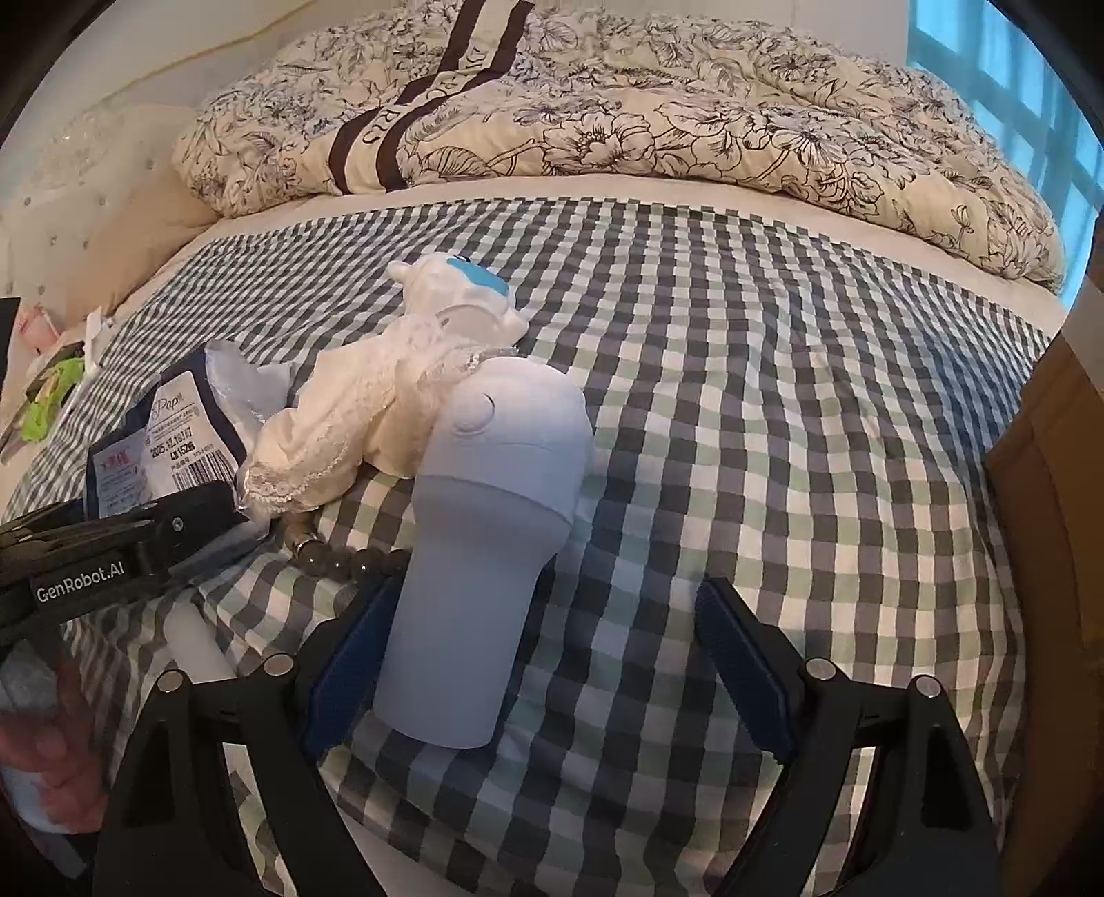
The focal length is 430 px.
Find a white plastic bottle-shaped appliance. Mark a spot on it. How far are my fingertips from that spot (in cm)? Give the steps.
Where the fingertips would meet: pixel (554, 581), depth ≈ 12.9 cm
White plastic bottle-shaped appliance: pixel (508, 452), depth ≈ 9.6 cm
Ahead = object depth - fingertip depth = 9.6 - 12.9 = -3.3 cm
Right of the fingertips ≈ -1.1 cm
Down from the fingertips ≈ -3.9 cm
Straight-line distance = sqrt(ahead^2 + right^2 + down^2) = sqrt((-3.3)^2 + (-1.1)^2 + (-3.9)^2) = 5.2 cm
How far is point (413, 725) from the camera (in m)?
0.08
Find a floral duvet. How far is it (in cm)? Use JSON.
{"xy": [454, 116], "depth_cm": 37.0}
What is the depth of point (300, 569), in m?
0.13
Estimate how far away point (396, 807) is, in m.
0.08
